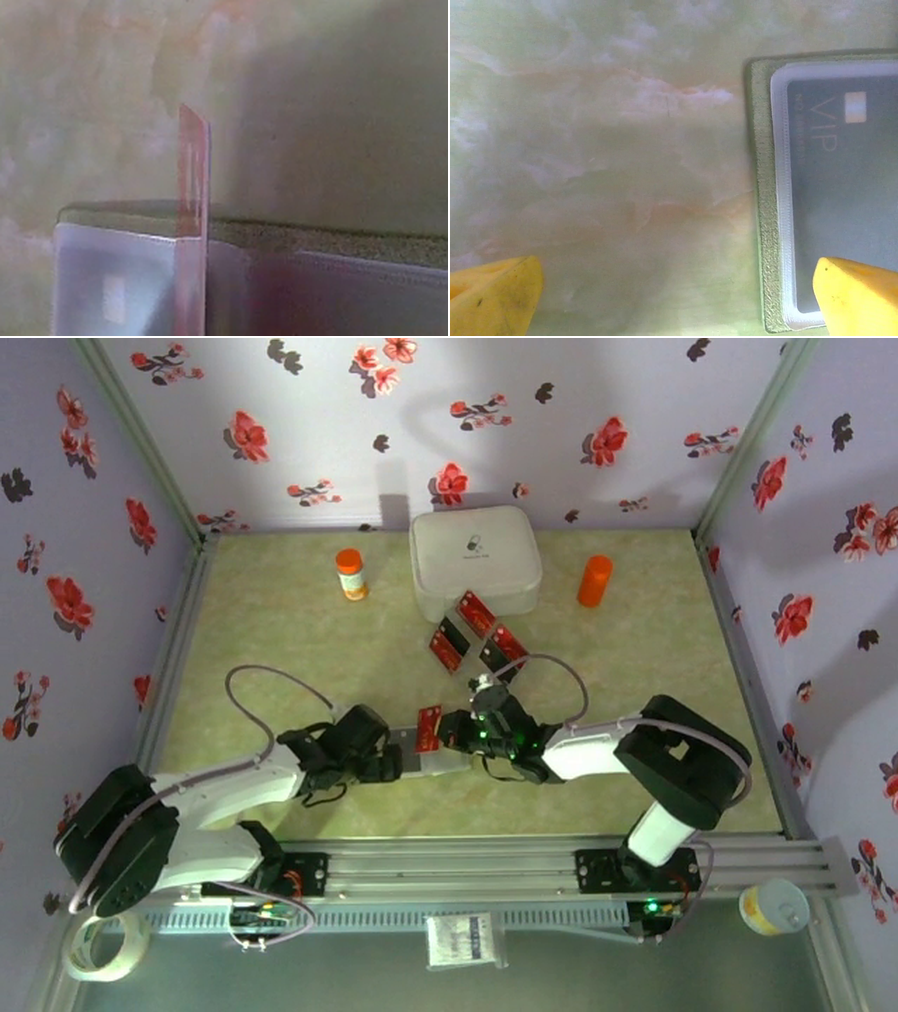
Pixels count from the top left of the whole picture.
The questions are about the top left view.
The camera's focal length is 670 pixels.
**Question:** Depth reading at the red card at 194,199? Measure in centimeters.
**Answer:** 15.2

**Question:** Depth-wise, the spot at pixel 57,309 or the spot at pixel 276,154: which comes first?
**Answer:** spot at pixel 276,154

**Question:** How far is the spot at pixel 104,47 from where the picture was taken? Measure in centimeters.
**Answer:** 18.3

